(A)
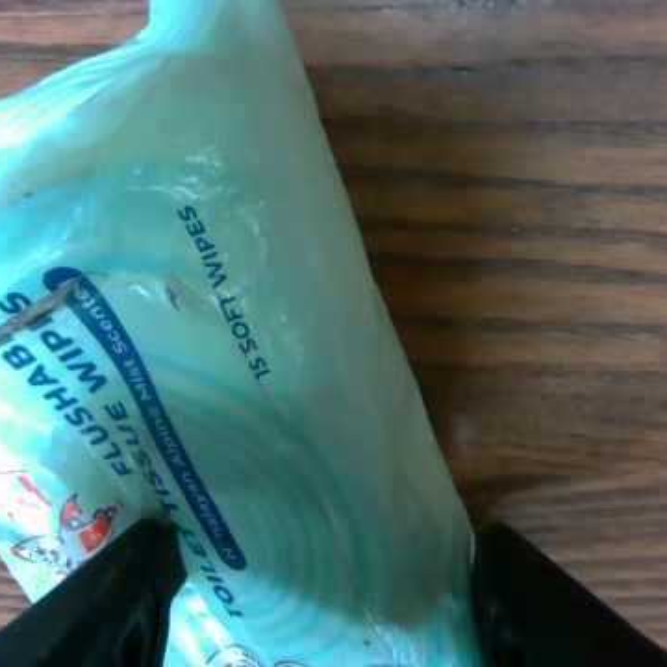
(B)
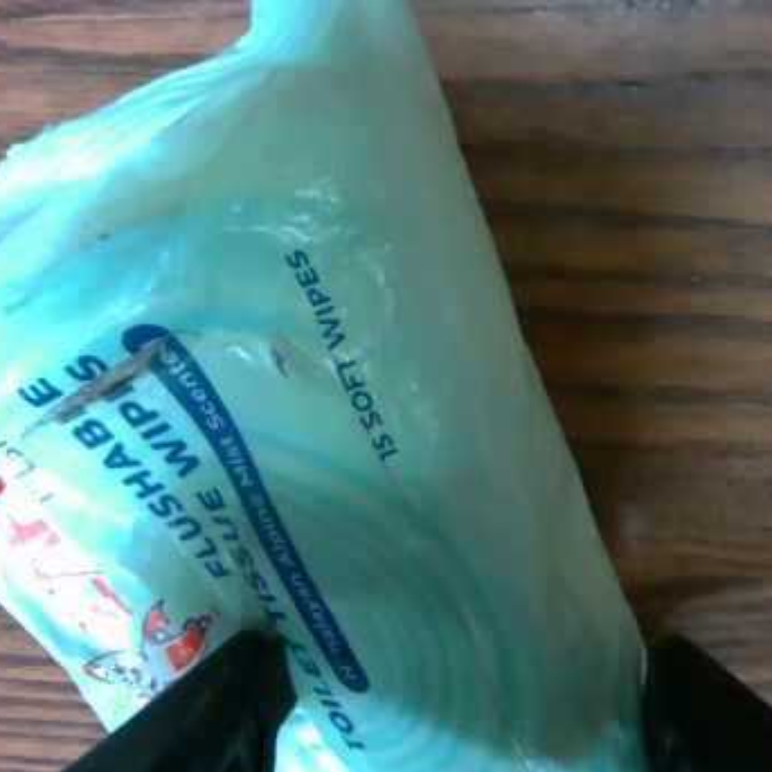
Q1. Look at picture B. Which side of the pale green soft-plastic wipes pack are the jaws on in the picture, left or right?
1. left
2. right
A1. 2. right

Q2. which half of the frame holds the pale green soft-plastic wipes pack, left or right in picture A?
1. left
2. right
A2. 1. left

